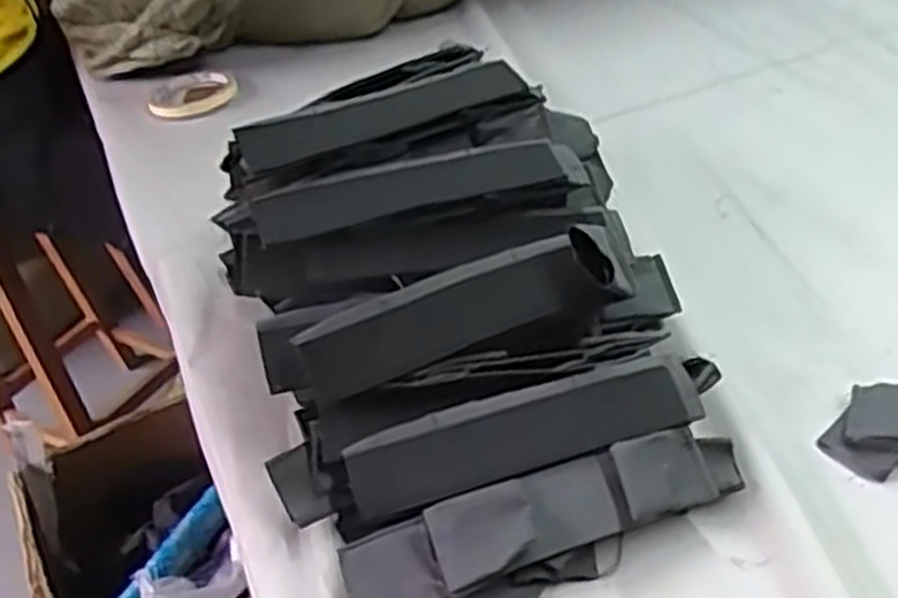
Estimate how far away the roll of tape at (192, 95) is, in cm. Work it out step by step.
Edge pixels: (148, 109), (237, 84)
True size ≈ 9.7 cm
Apparent size = sqrt((237 - 148)^2 + (109 - 84)^2) = 92 px
Focal length ≈ 880 px
Depth = focal length * true size / apparent size = 880 * 9.7 / 92 = 92.8 cm
